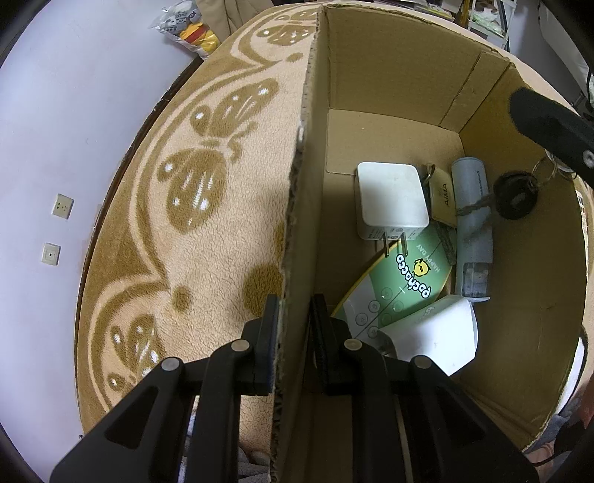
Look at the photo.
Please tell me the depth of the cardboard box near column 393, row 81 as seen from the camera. 13.6 centimeters
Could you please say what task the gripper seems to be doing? The gripper seems to be reaching over the side of an open box, perhaps to grasp the box wall or to handle the items inside.
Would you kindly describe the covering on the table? The table is covered with a soft-looking cream and brown cloth with a butterfly pattern.
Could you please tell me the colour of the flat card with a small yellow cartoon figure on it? The card is mainly green.
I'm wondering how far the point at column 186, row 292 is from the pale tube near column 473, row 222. 24.5 centimeters
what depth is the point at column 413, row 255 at 15.0 centimeters
